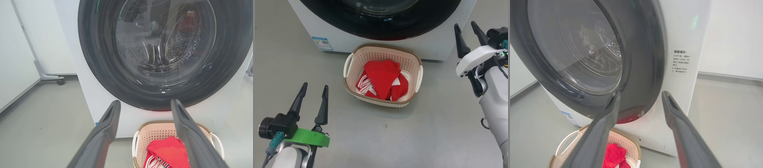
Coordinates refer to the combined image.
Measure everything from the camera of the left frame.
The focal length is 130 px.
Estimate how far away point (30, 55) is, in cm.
85.8
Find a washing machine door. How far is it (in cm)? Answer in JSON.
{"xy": [98, 56], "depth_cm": 36.7}
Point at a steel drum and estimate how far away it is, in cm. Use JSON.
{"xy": [183, 38], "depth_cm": 39.9}
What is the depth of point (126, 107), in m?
0.493
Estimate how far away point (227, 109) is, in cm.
51.3
